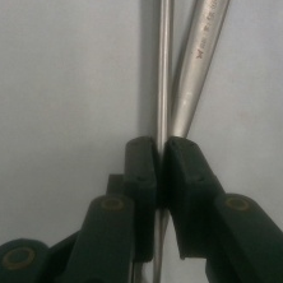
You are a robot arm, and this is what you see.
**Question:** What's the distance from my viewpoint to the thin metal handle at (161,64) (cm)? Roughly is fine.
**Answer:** Approximately 11 centimetres.

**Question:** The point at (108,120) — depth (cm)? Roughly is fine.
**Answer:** Approximately 11 centimetres.

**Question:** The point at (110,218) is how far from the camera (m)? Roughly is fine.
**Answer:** Approximately 0.06 metres.

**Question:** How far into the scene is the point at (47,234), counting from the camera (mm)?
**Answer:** Approximately 116 millimetres.

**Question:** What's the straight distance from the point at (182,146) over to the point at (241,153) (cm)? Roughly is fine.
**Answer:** Approximately 4 centimetres.

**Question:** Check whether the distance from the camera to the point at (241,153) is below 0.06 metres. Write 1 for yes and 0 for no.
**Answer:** 0

